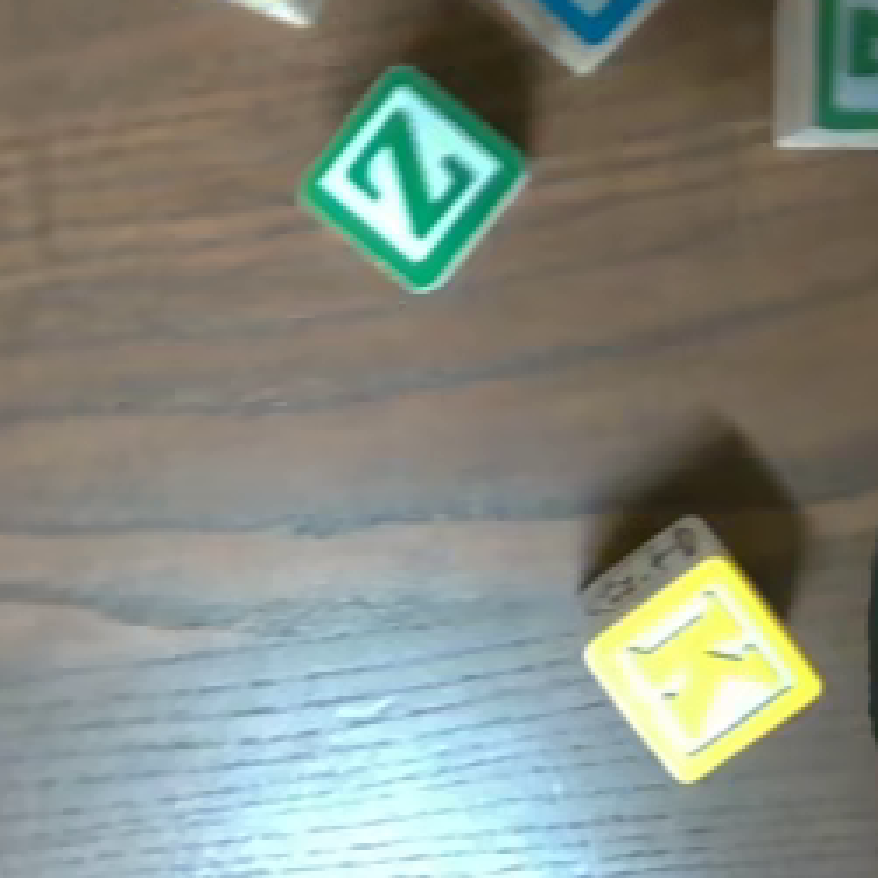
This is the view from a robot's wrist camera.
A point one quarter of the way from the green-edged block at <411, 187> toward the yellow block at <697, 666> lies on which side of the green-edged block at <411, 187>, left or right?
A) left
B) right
B
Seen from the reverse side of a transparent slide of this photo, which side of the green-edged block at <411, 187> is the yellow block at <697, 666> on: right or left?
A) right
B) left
B
